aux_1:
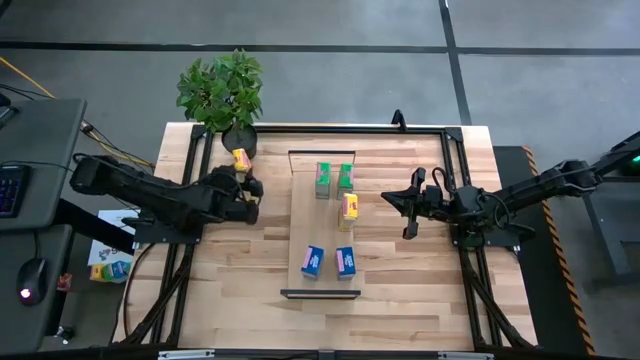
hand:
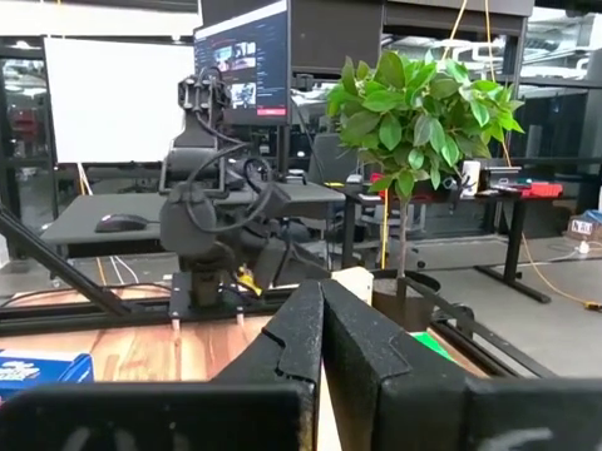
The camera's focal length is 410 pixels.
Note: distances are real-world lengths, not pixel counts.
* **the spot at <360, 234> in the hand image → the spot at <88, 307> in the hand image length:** 303cm.
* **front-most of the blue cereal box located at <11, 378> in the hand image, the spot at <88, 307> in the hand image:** The blue cereal box located at <11, 378> in the hand image.
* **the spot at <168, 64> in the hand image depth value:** 322cm.
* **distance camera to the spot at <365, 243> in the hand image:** 360cm.
